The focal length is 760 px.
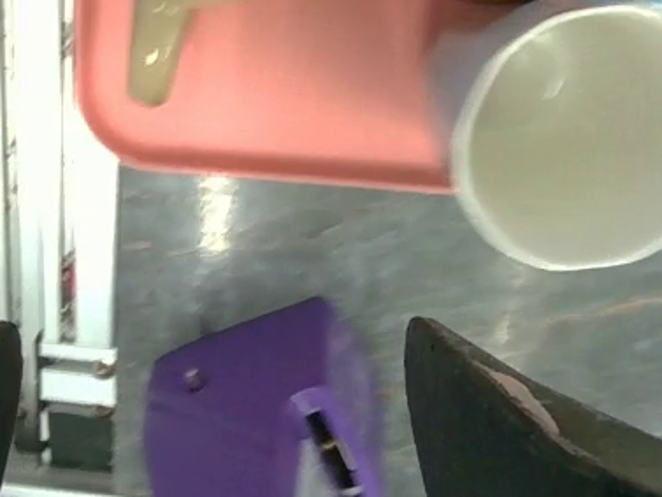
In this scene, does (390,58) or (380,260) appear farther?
(380,260)

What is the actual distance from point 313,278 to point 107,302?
0.110 meters

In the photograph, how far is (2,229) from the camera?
0.399 m

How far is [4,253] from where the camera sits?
40.4 centimetres

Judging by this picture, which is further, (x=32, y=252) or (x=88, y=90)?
(x=32, y=252)

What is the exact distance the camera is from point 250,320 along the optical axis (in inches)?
15.28

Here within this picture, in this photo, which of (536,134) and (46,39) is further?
(46,39)

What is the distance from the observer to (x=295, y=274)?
0.379 metres

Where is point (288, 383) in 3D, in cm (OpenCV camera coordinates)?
(-2.0, 6.0, 33.7)

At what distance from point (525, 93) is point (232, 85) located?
0.412 ft

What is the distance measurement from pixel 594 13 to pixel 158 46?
135 mm

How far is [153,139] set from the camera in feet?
1.118

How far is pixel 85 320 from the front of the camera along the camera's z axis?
0.401 metres

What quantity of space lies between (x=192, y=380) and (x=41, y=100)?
157mm

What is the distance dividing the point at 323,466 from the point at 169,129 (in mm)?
165

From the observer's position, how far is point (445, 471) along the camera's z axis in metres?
0.124

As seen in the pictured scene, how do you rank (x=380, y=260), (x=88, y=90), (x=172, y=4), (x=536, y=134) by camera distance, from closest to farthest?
(x=172, y=4) < (x=536, y=134) < (x=88, y=90) < (x=380, y=260)

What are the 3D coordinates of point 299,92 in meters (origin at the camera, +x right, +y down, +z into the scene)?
(-0.015, -0.069, 0.338)

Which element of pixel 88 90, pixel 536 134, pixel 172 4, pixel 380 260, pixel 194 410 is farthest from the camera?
pixel 380 260

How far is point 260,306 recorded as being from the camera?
385 millimetres

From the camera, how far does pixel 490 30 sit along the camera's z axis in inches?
9.60

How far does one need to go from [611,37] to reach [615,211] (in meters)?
0.055

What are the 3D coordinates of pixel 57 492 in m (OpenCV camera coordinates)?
(-0.161, 0.144, 0.428)
